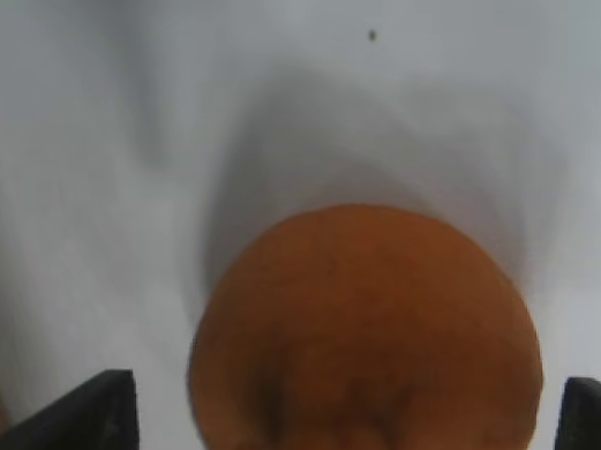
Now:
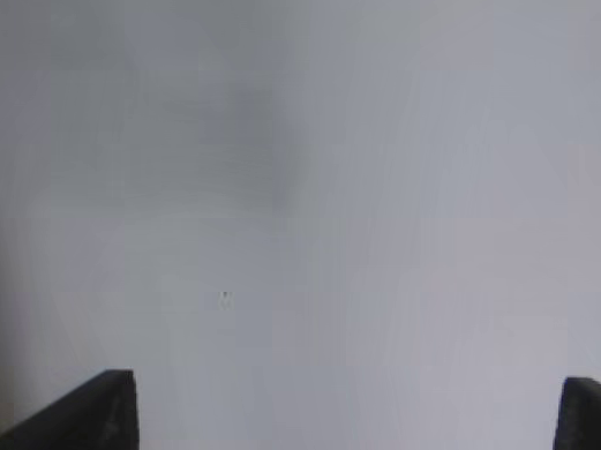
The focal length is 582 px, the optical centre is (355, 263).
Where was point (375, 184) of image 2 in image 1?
out of view
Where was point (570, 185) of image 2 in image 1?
out of view
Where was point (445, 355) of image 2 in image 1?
out of view
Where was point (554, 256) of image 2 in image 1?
out of view
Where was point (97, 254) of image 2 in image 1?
out of view
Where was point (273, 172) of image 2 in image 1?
out of view
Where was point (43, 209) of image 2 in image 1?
out of view
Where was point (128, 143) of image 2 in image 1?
out of view
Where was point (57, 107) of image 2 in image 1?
out of view
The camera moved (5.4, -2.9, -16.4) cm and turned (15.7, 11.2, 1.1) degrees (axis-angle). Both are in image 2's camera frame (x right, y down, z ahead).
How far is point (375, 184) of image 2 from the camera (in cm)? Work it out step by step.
In image 1: out of view, so can't triangulate
Depth by eye: about 30.3 cm
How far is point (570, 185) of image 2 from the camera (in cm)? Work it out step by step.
In image 1: out of view, so can't triangulate
Depth by eye: about 30.3 cm
